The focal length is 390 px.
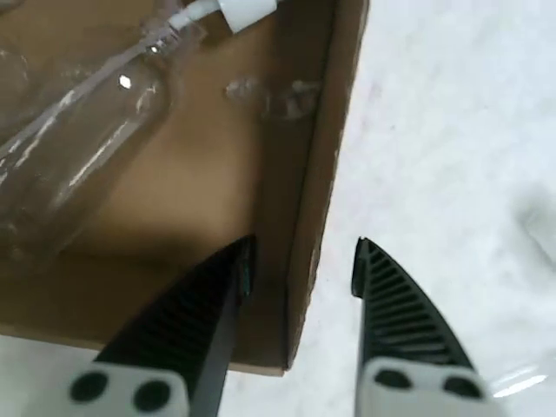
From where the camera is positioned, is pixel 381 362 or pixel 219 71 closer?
pixel 381 362

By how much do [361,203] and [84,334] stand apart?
0.379 feet

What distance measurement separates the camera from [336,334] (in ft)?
0.621

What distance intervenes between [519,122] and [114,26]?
159 mm

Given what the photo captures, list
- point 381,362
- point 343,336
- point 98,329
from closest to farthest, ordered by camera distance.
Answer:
point 381,362, point 98,329, point 343,336

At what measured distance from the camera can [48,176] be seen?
6.57 inches

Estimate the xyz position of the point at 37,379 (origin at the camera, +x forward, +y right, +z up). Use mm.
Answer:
(205, -130, -89)

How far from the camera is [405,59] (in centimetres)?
14.9

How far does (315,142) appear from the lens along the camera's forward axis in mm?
150

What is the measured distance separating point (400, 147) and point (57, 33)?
14.1 cm

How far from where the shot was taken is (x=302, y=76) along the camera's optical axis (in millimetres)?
152

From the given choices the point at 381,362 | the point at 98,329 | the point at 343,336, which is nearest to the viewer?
the point at 381,362

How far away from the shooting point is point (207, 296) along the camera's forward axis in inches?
4.13

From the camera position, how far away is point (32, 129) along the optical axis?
0.529 ft

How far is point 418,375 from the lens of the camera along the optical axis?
0.077 meters

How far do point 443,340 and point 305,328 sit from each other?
0.355 ft

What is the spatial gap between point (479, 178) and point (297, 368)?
4.88 inches

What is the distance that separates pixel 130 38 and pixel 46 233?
9.2cm

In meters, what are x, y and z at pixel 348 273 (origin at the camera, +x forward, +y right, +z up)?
(0.178, 0.029, -0.029)

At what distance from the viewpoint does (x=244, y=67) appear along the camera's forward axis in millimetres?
152

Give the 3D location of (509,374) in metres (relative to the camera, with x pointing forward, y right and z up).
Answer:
(0.191, 0.109, -0.081)

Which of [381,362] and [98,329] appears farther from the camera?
[98,329]
